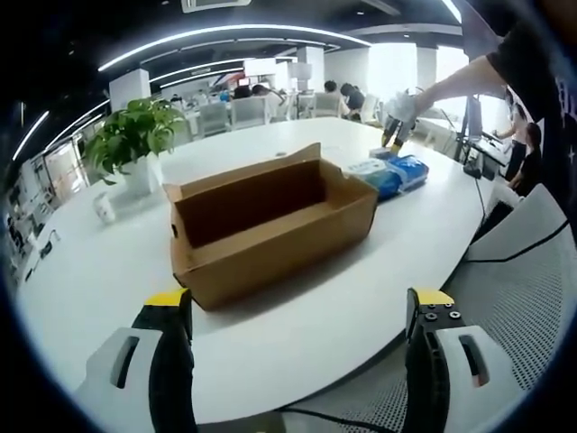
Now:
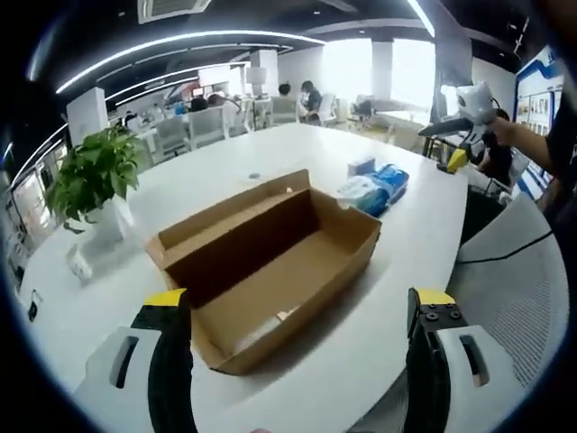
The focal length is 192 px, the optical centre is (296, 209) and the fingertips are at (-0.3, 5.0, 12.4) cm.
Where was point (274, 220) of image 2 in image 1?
[282, 182]
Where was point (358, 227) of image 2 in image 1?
[354, 194]
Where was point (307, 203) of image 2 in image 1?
[316, 174]
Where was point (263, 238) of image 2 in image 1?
[269, 195]
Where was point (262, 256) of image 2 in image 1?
[266, 213]
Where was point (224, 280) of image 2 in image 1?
[227, 227]
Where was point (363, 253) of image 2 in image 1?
[354, 214]
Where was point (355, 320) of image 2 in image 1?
[341, 282]
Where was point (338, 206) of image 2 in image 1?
[342, 175]
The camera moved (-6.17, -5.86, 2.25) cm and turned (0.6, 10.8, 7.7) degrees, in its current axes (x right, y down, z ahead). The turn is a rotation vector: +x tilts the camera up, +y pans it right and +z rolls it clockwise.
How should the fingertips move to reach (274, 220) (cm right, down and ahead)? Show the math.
In image 1: (282, 182)
Lens distortion: small
With the camera's turn undone = (282, 182) rotated by (-0.6, -10.8, -7.7) degrees = (241, 188)
Disparity in x = 241 − 274 = -33 px
Pixels from centre = 241 − 296 = -55 px
Depth = (focal length × move right − pixels from centre × move ahead) / disparity = (192 × (-6.17) − (-55) × 2.25) / (-33) = (-1184.64 − (-123.75)) / (-33) = -1060.89 / (-33) = 32.1 cm
Right of the camera = (x − centre x) × depth / focal length = (274 − 296) × 32.1 / 192 = -3.7 cm
Down from the camera = (y − centre y) × depth / focal length = (220 − 209) × 32.1 / 192 = 1.8 cm
Offset = (right, down, depth) − fingertips = (-3.7, 1.8, 32.1) − (-0.3, 5.0, 12.4) = (-3.4, -3.2, 19.7) cm
Between the fingers? no
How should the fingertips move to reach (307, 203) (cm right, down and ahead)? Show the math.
In image 1: (316, 174)
Lens distortion: small
With the camera's turn undone = (316, 174) rotated by (-0.6, -10.8, -7.7) degrees = (275, 176)
Disparity in x = 275 − 307 = -32 px
Pixels from centre = 275 − 296 = -21 px
Depth = (focal length × move right − pixels from centre × move ahead) / disparity = (192 × (-6.17) − (-21) × 2.25) / (-32) = (-1184.64 − (-47.25)) / (-32) = -1137.39 / (-32) = 35.5 cm
Right of the camera = (x − centre x) × depth / focal length = (307 − 296) × 35.5 / 192 = 2.0 cm
Down from the camera = (y − centre y) × depth / focal length = (203 − 209) × 35.5 / 192 = -1.1 cm
Offset = (right, down, depth) − fingertips = (2.0, -1.1, 35.5) − (-0.3, 5.0, 12.4) = (2.3, -6.1, 23.1) cm
Between the fingers? no
